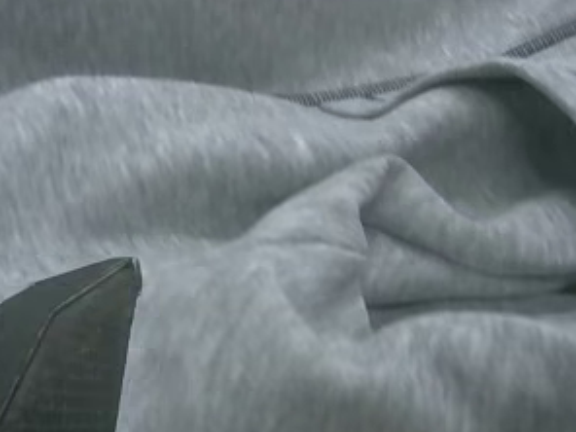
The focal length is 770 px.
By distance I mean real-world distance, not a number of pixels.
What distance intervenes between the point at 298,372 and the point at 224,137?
0.271 feet

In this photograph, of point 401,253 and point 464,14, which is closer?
point 401,253

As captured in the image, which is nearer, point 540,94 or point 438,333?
point 438,333

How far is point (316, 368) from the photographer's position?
0.137 meters

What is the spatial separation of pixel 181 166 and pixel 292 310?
0.063 metres

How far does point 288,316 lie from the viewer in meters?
0.144

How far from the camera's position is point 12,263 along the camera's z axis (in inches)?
6.75

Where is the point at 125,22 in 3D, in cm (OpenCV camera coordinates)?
(-5.1, -6.1, 24.2)

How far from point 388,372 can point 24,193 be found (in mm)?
97

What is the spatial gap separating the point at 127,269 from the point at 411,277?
0.099m

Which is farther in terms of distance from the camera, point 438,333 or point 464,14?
point 464,14

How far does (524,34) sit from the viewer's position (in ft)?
0.888

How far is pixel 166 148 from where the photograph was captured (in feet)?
0.642

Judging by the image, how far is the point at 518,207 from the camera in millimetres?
202

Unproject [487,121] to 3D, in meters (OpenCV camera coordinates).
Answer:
(0.057, -0.027, 0.216)

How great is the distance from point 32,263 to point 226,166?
0.053m

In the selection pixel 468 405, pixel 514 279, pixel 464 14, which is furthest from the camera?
pixel 464 14

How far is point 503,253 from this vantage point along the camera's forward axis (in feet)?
0.615

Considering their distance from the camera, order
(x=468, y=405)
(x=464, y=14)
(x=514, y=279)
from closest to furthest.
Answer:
(x=468, y=405), (x=514, y=279), (x=464, y=14)

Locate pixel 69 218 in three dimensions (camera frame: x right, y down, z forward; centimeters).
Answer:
(-5.1, 0.1, 18.3)

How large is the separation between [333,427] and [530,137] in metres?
0.116

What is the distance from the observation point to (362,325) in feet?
0.504

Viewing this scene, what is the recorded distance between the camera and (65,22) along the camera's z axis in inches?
9.36
